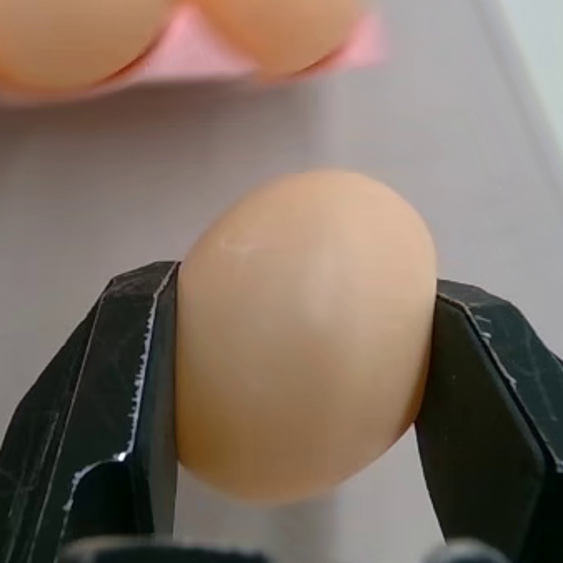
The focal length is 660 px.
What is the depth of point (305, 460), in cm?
8.1
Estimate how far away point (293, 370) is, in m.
0.08
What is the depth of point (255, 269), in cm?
8.2
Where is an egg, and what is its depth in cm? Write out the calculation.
Position in the image: (302, 327)
Opposite edges: (179, 332), (429, 340)
Size in the image = sqrt((429 - 179)^2 + (340 - 332)^2) = 250 px
Real size: about 3.1 cm
Distance from the camera = focal length * real size / size in the image = 660 * 3.1 / 250 = 8.2 cm
